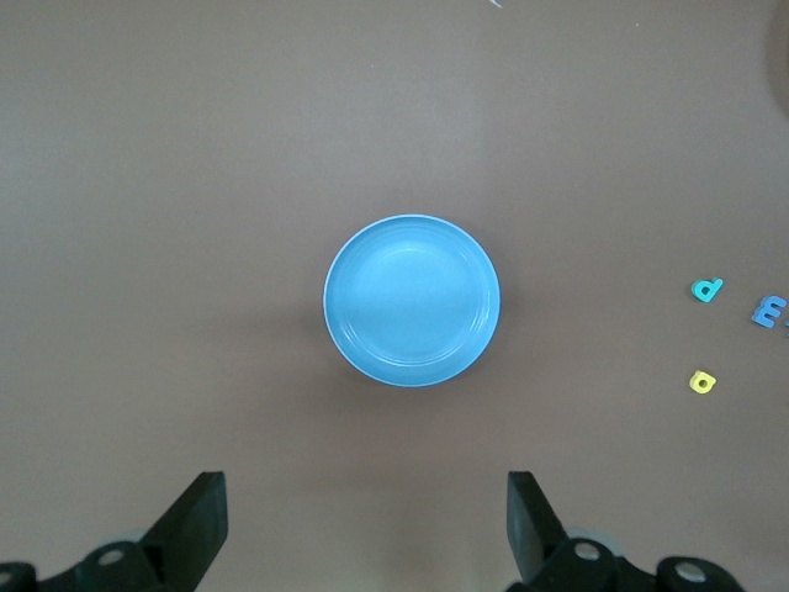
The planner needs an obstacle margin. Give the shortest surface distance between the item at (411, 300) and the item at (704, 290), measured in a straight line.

232 millimetres

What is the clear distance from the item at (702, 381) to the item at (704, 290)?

87 millimetres

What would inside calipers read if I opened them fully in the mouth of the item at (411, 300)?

184 millimetres

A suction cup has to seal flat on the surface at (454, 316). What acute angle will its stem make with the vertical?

5°

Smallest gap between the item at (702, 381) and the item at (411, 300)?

260 millimetres

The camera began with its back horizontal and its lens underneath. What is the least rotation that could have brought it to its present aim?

10°

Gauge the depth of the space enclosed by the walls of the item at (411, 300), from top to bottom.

19 millimetres

